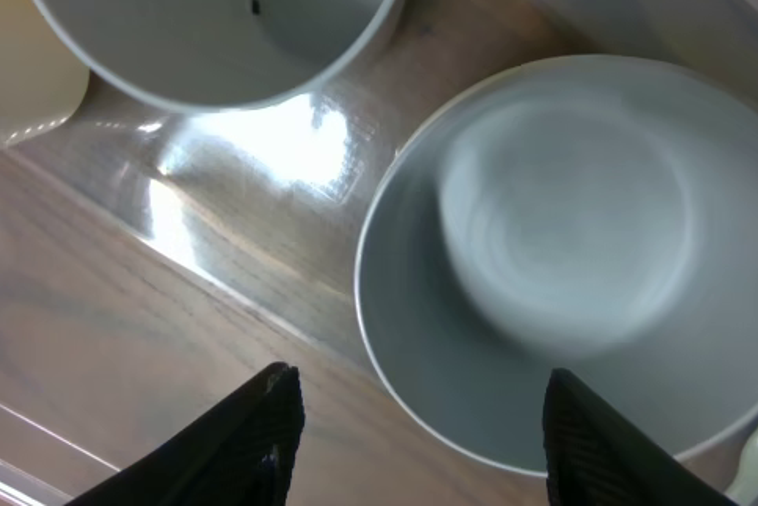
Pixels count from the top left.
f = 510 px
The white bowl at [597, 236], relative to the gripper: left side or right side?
Right.
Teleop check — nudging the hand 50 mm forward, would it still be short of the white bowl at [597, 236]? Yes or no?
yes
